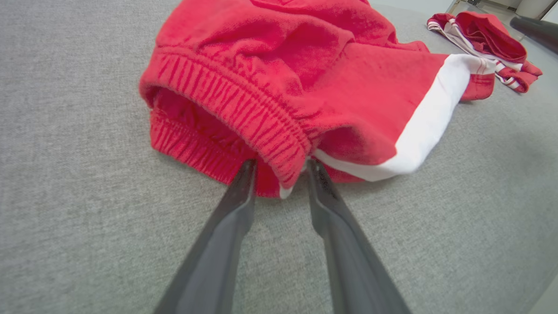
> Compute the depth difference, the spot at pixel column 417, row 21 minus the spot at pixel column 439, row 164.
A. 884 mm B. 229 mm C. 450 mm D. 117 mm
B.
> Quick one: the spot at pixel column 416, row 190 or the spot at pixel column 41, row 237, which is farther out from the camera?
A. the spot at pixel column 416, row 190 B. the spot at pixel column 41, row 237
A.
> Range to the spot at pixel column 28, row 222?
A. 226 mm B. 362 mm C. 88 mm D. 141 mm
C.
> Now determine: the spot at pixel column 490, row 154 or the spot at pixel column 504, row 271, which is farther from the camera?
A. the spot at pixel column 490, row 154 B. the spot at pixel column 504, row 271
A.
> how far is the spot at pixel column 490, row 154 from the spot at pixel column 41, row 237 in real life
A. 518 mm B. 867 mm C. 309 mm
C.
